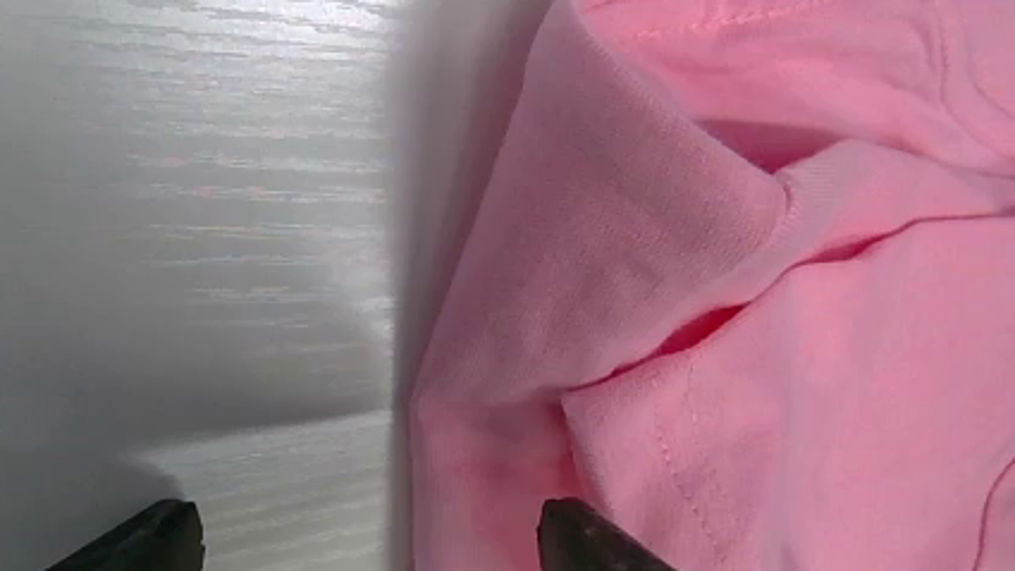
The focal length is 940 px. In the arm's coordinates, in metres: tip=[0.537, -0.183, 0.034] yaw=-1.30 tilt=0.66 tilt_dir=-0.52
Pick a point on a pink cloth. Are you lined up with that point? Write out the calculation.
Pink cloth: pixel (806, 295)
Where the gripper would land if lowered straight down: (327, 474)
Offset right in the picture: about 0.092 m
Offset up in the picture: about 0.022 m
Picture right, in the arm's axes = (cos(yaw), sin(yaw)) = (cos(-1.30), sin(-1.30)) = (0.267, -0.964)
Picture up, in the arm's axes = (-sin(yaw), cos(yaw)) = (0.964, 0.267)
Move = offset right * picture right + offset up * picture up = 0.092 * (0.267, -0.964) + 0.022 * (0.964, 0.267) = (0.046, -0.083) m
Goal = tip + move = (0.537, -0.183) + (0.046, -0.083) = (0.583, -0.266) m
Length of the move = sqrt(0.046^2 + (-0.083)^2) = 0.095 m
Lined up (within 0.02 m)? 0.095 >= 0.02, so no
